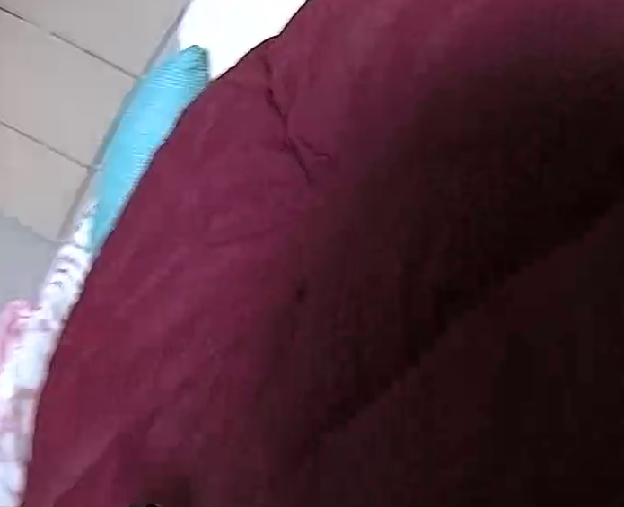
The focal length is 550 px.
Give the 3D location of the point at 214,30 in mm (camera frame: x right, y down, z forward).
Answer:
(-144, -314, 726)

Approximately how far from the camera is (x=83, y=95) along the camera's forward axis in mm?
1936

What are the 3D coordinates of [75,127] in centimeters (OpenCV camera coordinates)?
(-93.2, -51.6, 200.1)

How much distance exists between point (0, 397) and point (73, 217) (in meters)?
1.546

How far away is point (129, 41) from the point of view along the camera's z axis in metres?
1.851

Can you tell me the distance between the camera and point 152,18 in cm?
181.3

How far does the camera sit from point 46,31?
70.20 inches

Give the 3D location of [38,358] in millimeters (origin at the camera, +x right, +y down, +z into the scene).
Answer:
(-478, 159, 860)

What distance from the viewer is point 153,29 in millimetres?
1835

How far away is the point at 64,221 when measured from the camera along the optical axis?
87.25 inches

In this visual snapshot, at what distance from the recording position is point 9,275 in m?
1.953

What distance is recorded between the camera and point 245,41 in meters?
0.720

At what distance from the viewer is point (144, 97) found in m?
0.770
